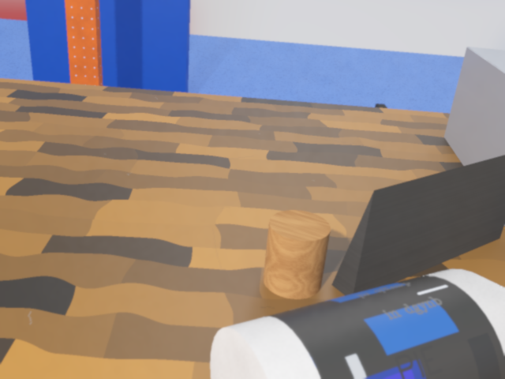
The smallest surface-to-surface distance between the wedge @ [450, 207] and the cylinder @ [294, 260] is 6 mm.
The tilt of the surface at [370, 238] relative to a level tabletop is 90 deg.
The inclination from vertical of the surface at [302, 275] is 0 deg.
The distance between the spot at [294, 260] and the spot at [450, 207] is 96 mm.
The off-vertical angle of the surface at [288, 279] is 0 deg.
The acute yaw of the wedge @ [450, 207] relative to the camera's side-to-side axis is 35 deg.
